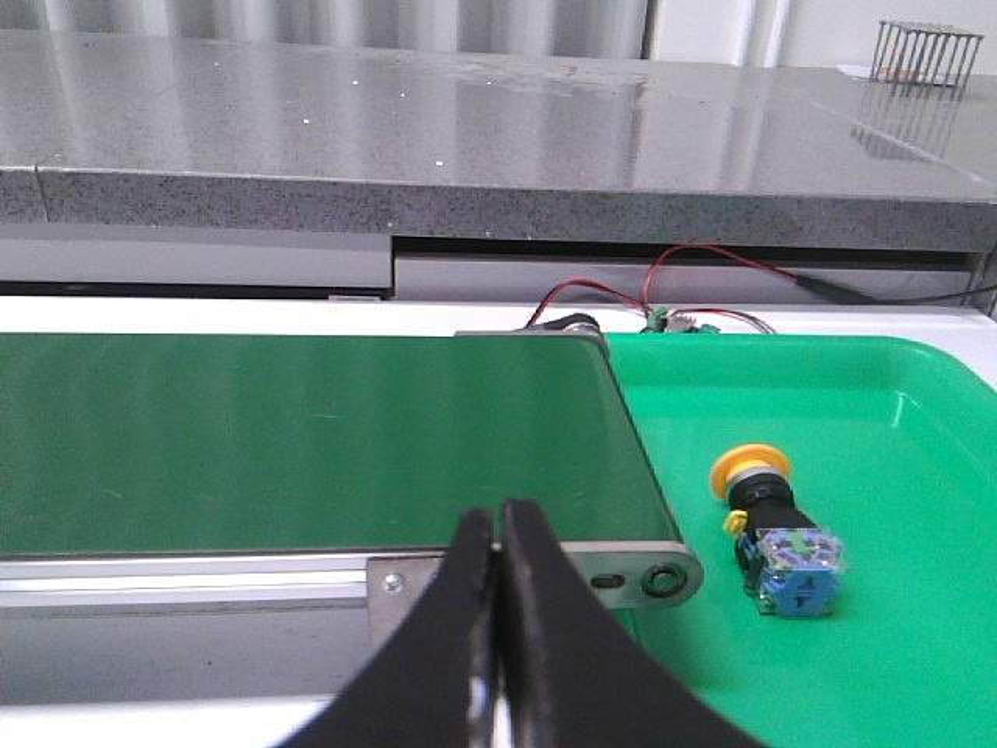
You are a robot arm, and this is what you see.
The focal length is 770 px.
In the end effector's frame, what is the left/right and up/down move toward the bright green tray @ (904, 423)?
239 millimetres right, then 128 millimetres down
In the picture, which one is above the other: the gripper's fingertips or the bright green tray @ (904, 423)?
the bright green tray @ (904, 423)
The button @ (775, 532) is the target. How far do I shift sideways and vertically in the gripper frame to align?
115 millimetres right, then 114 millimetres down
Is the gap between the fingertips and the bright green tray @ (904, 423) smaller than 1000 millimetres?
yep
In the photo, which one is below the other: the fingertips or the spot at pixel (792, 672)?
the spot at pixel (792, 672)
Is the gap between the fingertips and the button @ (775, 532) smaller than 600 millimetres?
yep
